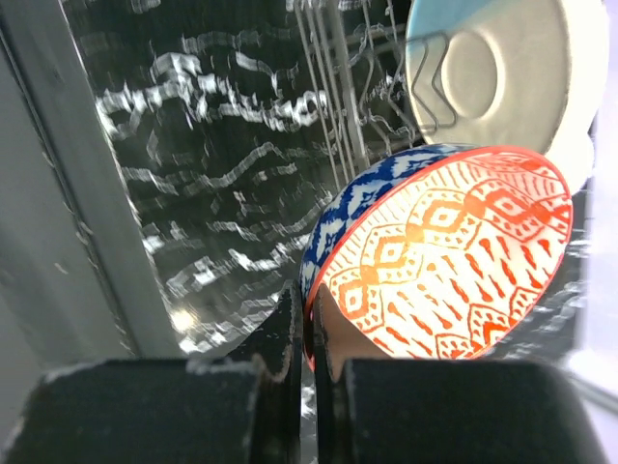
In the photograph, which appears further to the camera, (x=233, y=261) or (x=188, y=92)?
(x=233, y=261)

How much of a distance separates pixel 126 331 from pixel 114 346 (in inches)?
0.64

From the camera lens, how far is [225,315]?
371mm

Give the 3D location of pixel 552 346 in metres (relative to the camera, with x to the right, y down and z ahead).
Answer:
(0.451, 0.207, 0.703)

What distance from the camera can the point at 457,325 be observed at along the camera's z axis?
0.184 m

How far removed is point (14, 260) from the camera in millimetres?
277

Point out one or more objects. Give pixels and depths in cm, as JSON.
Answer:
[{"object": "plate", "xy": [492, 72], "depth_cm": 28.4}]

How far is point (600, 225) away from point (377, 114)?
52.4 cm

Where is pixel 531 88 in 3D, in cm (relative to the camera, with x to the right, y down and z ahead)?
(15.0, -10.1, 25.7)

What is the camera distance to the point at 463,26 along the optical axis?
295 millimetres

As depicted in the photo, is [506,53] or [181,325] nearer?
[506,53]

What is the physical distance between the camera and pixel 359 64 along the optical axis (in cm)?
38.1

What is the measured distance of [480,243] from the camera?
176mm

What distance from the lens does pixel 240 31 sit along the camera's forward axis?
1.051 feet

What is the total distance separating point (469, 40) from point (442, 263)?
0.209m

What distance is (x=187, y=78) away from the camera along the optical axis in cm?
30.9

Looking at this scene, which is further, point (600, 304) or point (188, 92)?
point (600, 304)

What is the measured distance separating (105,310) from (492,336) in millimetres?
296
